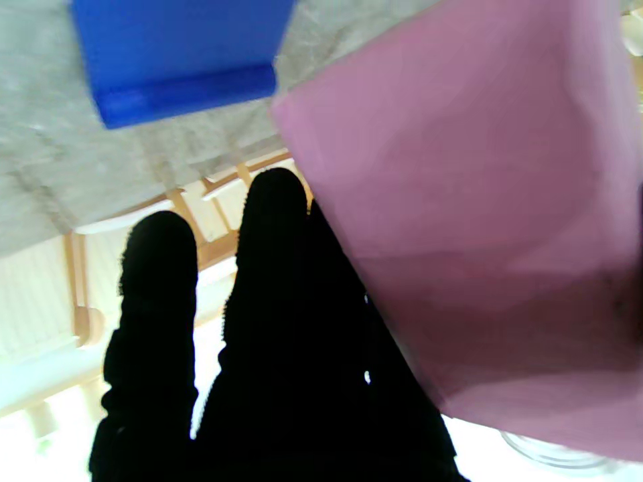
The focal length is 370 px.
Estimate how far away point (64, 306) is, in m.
0.444
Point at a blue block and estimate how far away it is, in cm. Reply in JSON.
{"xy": [175, 54], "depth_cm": 19.7}
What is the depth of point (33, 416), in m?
0.411
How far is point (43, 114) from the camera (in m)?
0.212
